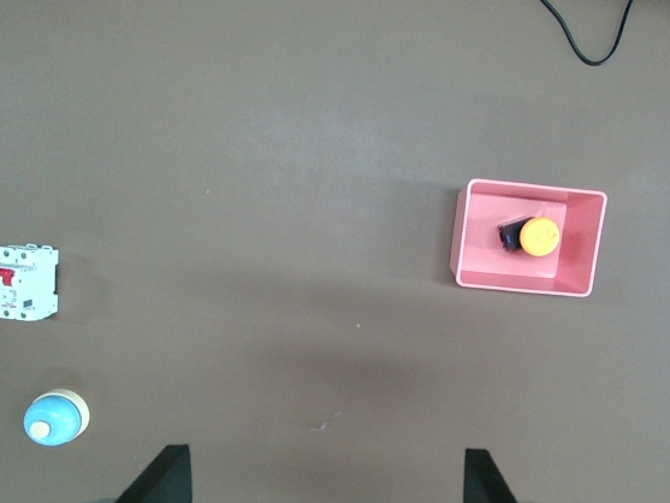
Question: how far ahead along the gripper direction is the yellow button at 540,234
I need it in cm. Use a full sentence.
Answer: Projected onto the approach axis, the distance from the fingertips to the yellow button at 540,234 comes to 30.4 centimetres.

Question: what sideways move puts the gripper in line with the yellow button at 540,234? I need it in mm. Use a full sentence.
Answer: The left/right displacement of the yellow button at 540,234 relative to the tool tip is 189 millimetres to the right.

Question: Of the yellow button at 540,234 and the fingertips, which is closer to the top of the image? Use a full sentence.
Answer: The yellow button at 540,234 is nearer the top of the image than the fingertips.

